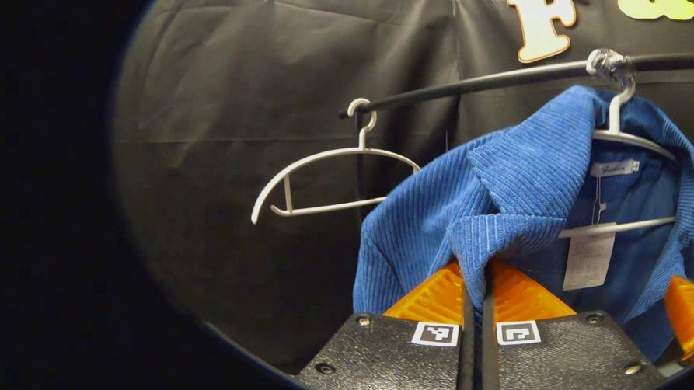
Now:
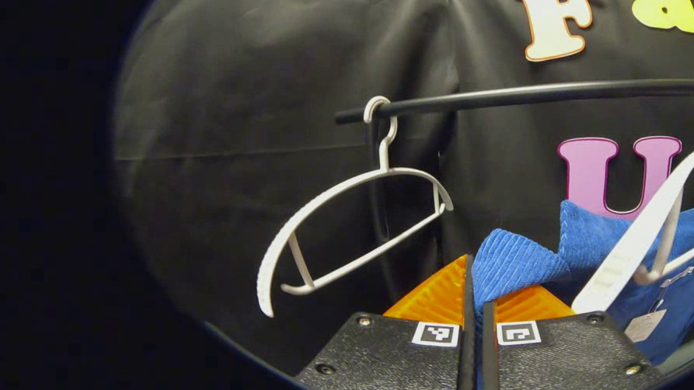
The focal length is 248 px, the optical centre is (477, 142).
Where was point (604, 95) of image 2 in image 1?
[484, 85]
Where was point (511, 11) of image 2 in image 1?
[507, 17]
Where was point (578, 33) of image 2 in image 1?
[564, 33]
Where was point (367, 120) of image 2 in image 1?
[350, 114]
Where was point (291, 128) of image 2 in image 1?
[313, 122]
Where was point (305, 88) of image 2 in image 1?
[323, 94]
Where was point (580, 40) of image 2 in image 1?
[565, 39]
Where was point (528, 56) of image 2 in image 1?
[521, 58]
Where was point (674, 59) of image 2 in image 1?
[662, 48]
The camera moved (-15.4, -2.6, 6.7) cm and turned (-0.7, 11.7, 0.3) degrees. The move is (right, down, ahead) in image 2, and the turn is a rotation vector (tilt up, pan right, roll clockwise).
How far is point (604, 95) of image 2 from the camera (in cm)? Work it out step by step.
Same point in image 1: (484, 85)
Lens distortion: too large to triangulate
Depth ≈ 18.8 cm
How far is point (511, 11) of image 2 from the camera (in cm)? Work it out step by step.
Same point in image 1: (507, 17)
Lens distortion: too large to triangulate
Depth ≈ 64.3 cm
